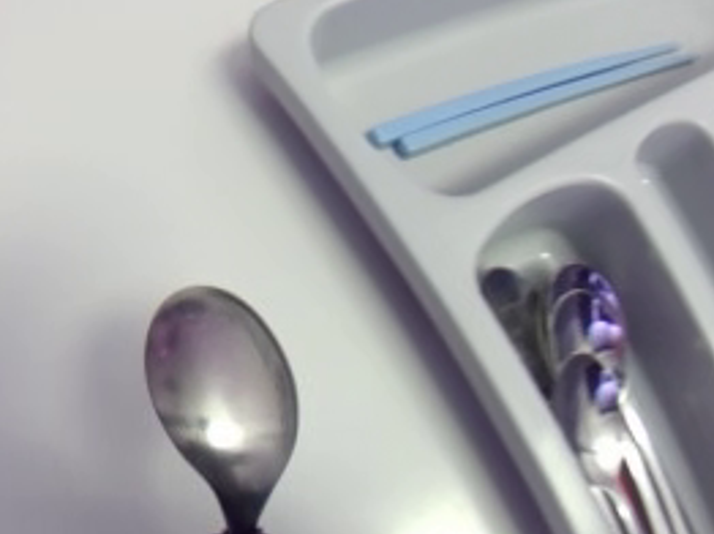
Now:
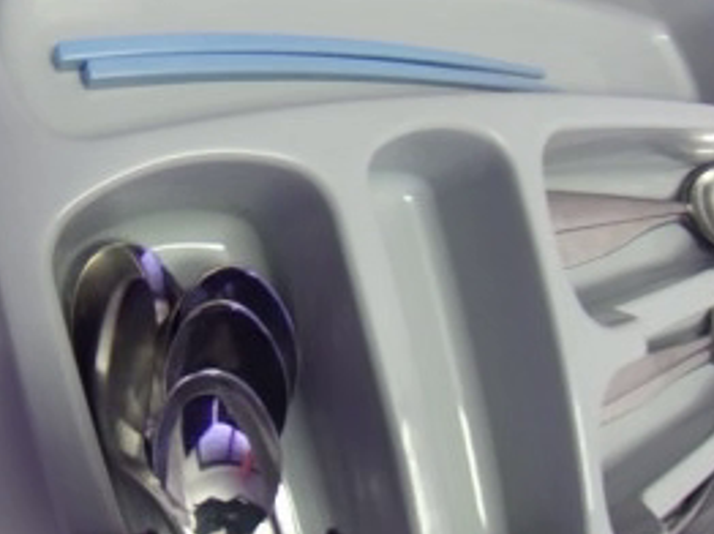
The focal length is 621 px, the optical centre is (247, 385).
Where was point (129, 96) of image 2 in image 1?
[437, 157]
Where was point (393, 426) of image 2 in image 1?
[711, 346]
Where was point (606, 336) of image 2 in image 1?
out of view
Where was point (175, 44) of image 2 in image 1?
[451, 111]
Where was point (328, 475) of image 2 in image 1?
[662, 397]
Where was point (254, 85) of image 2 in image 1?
[511, 127]
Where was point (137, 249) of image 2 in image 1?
[505, 270]
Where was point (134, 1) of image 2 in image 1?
[402, 83]
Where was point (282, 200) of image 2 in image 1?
[587, 208]
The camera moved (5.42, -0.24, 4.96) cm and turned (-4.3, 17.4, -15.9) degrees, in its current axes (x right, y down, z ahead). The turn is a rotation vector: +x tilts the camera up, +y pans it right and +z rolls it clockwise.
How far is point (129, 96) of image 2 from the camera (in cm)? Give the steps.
Same point in image 1: (437, 157)
Lens distortion: too large to triangulate
Depth by eye ≈ 14.4 cm
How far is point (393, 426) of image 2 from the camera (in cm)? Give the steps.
Same point in image 1: (711, 346)
Lens distortion: too large to triangulate
Depth by eye ≈ 12.4 cm
